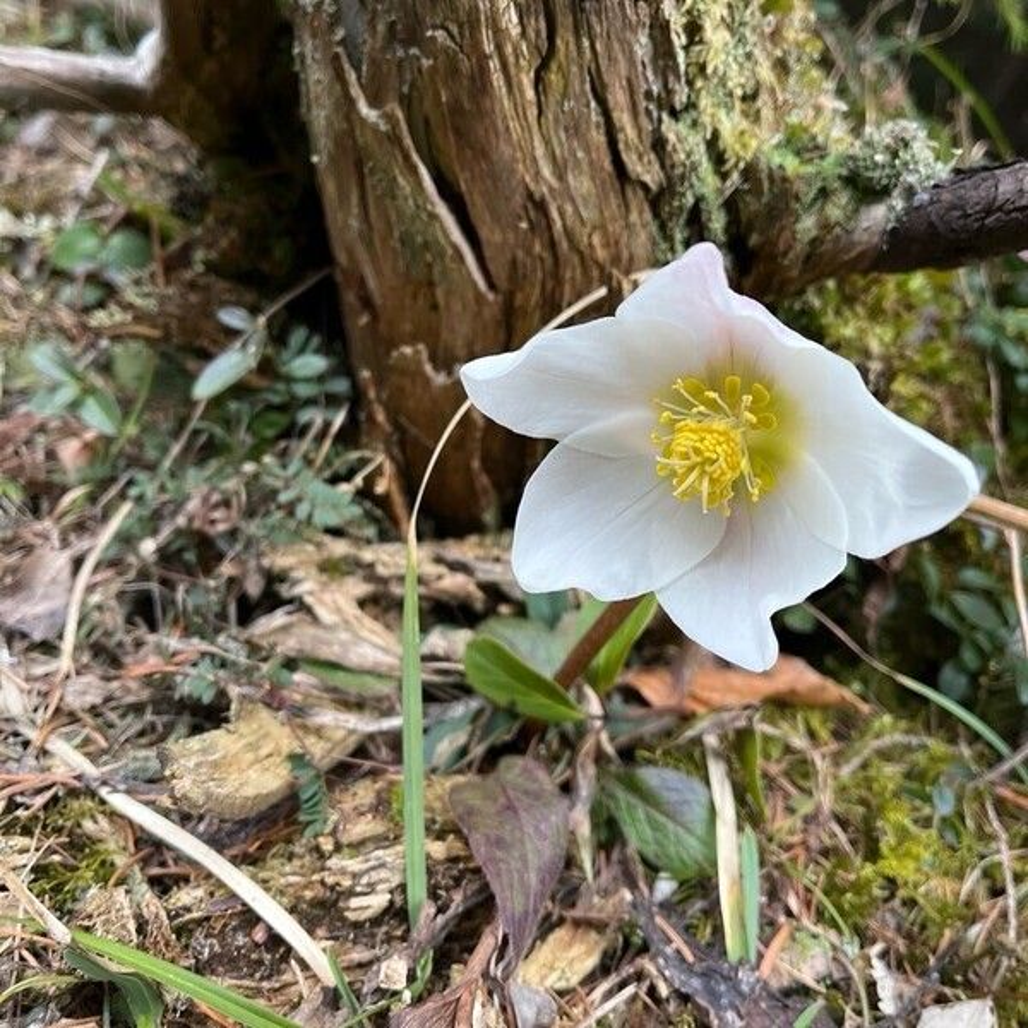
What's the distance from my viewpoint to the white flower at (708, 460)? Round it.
22 centimeters
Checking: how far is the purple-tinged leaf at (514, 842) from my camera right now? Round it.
24 centimeters
